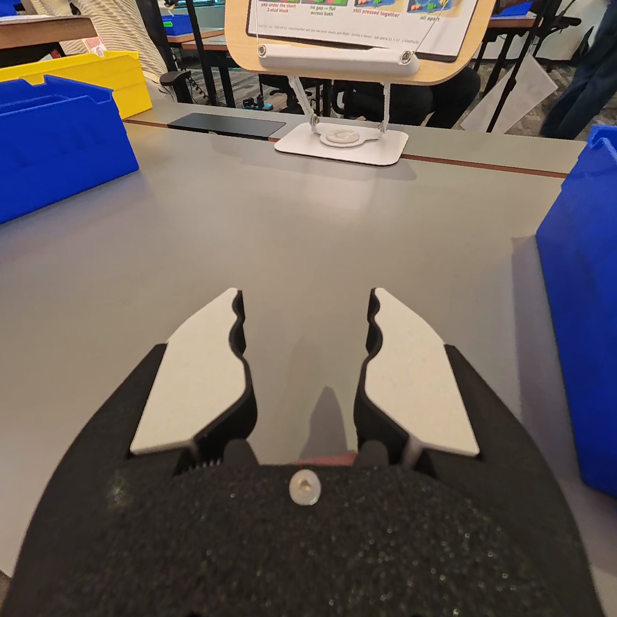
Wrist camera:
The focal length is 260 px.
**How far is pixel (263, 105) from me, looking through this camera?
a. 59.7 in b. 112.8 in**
b.

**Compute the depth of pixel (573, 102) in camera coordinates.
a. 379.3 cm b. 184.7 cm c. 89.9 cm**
b.

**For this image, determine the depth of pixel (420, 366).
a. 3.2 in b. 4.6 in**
a.

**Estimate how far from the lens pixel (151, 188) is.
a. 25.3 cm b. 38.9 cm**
b.

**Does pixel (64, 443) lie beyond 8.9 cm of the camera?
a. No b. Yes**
b.

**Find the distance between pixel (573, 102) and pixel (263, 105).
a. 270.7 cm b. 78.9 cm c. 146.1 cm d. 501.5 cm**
a.

